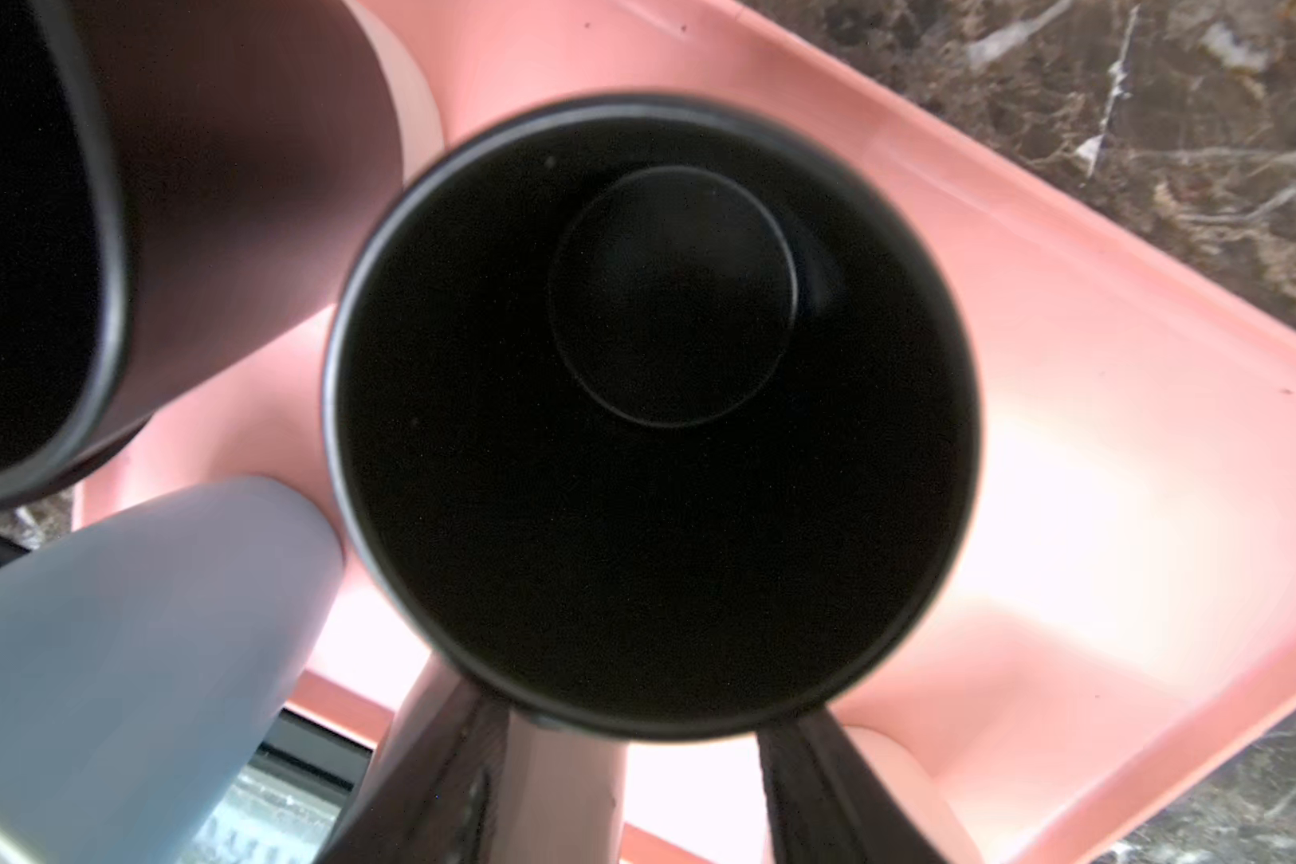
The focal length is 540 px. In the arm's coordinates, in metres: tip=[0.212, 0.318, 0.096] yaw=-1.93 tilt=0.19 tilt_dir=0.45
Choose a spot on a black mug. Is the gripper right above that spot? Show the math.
Black mug: at (135, 135)
Going straight down, the gripper lands at: (662, 457)
Offset right in the image ≈ -0.048 m
Offset up in the image ≈ 0.083 m
Image right, in the arm's axes = (cos(yaw), sin(yaw)) = (cos(-1.93), sin(-1.93)) = (-0.352, -0.936)
Image up, in the arm's axes = (-sin(yaw), cos(yaw)) = (0.936, -0.352)
Move = offset right × image right + offset up × image up = -0.048 × (-0.352, -0.936) + 0.083 × (0.936, -0.352) = (0.095, 0.016) m
Goal = tip + move = (0.212, 0.318) + (0.095, 0.016) = (0.307, 0.334) m
Length of the move = √(0.095² + 0.016²) = 0.096 m
Lined up (within 0.02 m)? 0.096 ≥ 0.02, so no
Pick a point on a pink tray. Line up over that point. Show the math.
Pink tray: at (1177, 576)
Going straight down, the gripper lands at: (662, 457)
Offset right in the image ≈ 0.159 m
Offset up in the image ≈ -0.029 m
Image right, in the arm's axes = (cos(yaw), sin(yaw)) = (cos(-1.93), sin(-1.93)) = (-0.352, -0.936)
Image up, in the arm's axes = (-sin(yaw), cos(yaw)) = (0.936, -0.352)
Move = offset right × image right + offset up × image up = 0.159 × (-0.352, -0.936) + (-0.029) × (0.936, -0.352) = (-0.083, -0.139) m
Goal = tip + move = (0.212, 0.318) + (-0.083, -0.139) = (0.129, 0.179) m
Length of the move = √((-0.083)² + (-0.139)²) = 0.162 m
Lined up to begin with (within 0.02 m)? 0.162 ≥ 0.02, so no
